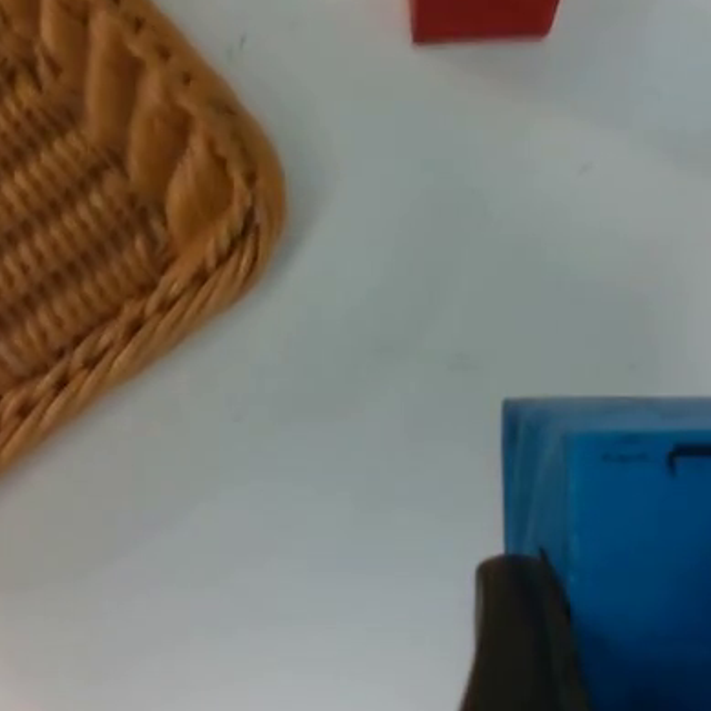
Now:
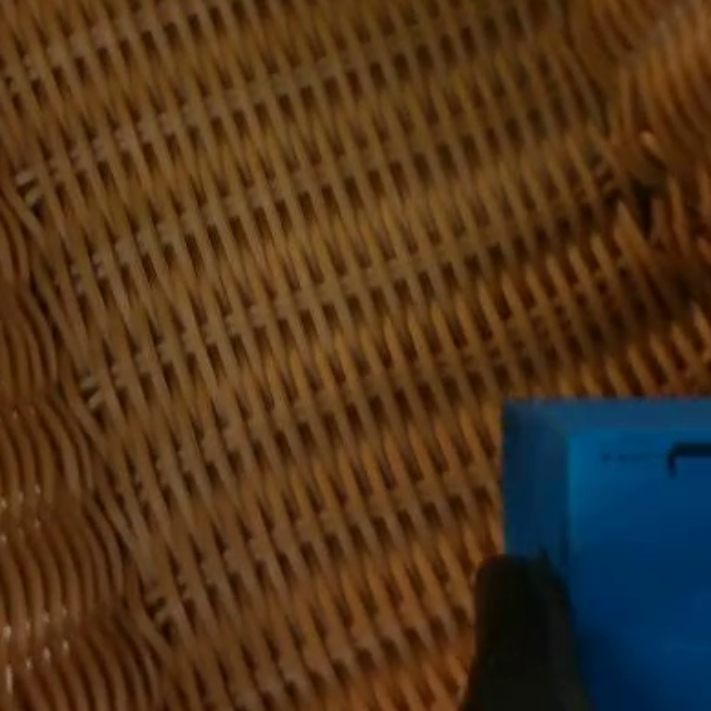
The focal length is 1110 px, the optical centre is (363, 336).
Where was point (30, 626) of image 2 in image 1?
out of view
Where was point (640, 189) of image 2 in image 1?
[28, 59]
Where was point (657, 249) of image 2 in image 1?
[48, 90]
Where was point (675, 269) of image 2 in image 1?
[61, 98]
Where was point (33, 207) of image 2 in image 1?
out of view
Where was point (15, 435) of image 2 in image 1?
out of view
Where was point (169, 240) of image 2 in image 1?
out of view
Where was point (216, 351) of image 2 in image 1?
out of view
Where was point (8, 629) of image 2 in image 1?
out of view
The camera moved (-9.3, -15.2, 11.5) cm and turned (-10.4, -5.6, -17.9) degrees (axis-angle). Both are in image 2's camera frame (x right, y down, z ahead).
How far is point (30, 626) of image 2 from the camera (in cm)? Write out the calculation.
In image 1: out of view, so can't triangulate
Depth by eye ≈ 20.5 cm
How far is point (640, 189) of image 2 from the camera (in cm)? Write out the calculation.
In image 1: (28, 59)
Lens distortion: small
With the camera's turn undone = (28, 59) rotated by (10.4, 5.6, 17.9) degrees = (260, -236)
Disparity in y = -236 - 189 = -425 px
Pixels from centre = -236 - 336 = -572 px
Depth = (focal length · move down - pixels from centre · move ahead) / disparity = (1110 · (-15.2) - (-572) · 11.5) / (-425) = (-16872 - (-6578)) / (-425) = -10294 / (-425) = 24.2 cm
